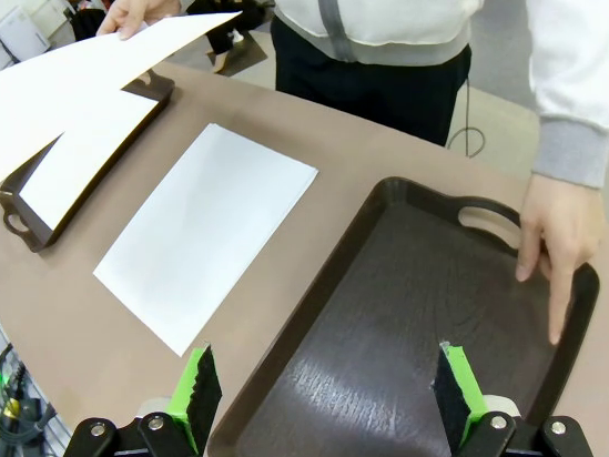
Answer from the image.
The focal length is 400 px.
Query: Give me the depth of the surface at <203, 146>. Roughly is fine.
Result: Approximately 60 cm.
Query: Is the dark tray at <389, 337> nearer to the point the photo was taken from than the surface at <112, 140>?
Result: Yes.
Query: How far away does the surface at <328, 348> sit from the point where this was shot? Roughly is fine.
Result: Approximately 41 cm.
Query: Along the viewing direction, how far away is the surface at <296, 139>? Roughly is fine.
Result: Approximately 56 cm.
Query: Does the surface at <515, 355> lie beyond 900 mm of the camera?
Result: No.
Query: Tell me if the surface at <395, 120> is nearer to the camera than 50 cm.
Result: No.
